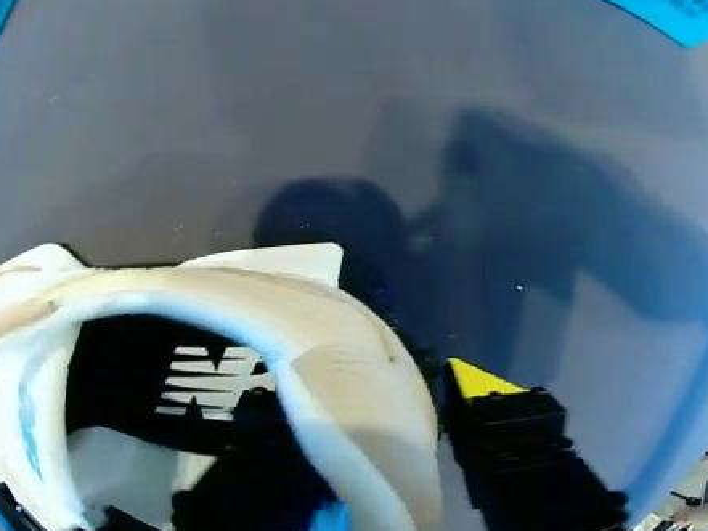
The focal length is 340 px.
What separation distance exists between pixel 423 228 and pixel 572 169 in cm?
11.2

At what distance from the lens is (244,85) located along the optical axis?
0.144 metres

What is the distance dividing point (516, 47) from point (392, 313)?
182mm

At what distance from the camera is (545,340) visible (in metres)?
0.176

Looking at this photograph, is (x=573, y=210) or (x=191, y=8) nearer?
(x=191, y=8)

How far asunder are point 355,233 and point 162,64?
0.457ft

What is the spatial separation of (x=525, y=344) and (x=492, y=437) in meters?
0.118

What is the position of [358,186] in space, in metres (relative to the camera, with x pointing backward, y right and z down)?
(-0.155, 0.002, -0.037)

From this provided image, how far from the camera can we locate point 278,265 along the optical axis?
0.120m

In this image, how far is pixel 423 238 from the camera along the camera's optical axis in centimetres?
16.2

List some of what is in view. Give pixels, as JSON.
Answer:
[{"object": "heel collar", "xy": [378, 405]}]

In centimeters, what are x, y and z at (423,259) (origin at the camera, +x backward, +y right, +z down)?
(-16.2, 3.3, -0.3)

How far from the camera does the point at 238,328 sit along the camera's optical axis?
0.074 metres

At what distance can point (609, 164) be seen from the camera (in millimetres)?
180

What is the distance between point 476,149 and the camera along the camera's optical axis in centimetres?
16.4

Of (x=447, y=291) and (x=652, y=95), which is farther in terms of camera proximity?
(x=652, y=95)

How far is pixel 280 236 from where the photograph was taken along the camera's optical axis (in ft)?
0.496
